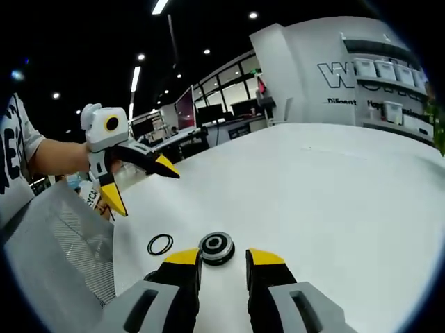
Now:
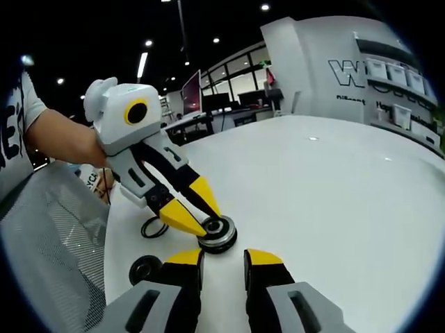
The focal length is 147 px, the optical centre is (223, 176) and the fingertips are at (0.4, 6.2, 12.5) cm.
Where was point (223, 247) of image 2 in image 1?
[222, 259]
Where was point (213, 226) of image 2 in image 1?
[213, 242]
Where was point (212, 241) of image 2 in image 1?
[212, 255]
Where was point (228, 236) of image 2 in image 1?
[226, 250]
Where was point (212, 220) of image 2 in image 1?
[211, 236]
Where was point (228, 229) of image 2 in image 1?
[226, 244]
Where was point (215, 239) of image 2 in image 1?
[215, 253]
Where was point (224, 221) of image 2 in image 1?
[222, 237]
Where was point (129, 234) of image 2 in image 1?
[136, 252]
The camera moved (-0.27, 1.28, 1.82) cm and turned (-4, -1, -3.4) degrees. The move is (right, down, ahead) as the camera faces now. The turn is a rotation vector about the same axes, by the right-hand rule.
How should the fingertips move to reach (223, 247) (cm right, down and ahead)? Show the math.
Same point in image 1: (222, 259)
Lens distortion: too large to triangulate
Depth: about 13.0 cm
Right of the camera: about 0.0 cm
Down from the camera: about 6.8 cm
Offset = (right, down, depth) - fingertips = (0.0, 6.8, 13.0) - (0.4, 6.2, 12.5) = (-0.4, 0.6, 0.5) cm
If I closed now, would that point be between the fingertips? yes
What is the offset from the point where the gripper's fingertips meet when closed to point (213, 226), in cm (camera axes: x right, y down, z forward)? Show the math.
Same point in image 1: (213, 242)
Lens distortion: small
Corrected for the turn = (213, 242) rotated by (4, 1, 3.4) degrees = (212, 229)
Shift in y = 229 - 226 = 3 px, too small to triangulate
Depth: about 14.5 cm
Right of the camera: about -1.0 cm
Down from the camera: about 5.1 cm
Offset = (right, down, depth) - fingertips = (-1.0, 5.1, 14.5) - (0.4, 6.2, 12.5) = (-1.4, -1.1, 2.0) cm
If I closed now, would that point be between the fingertips? no
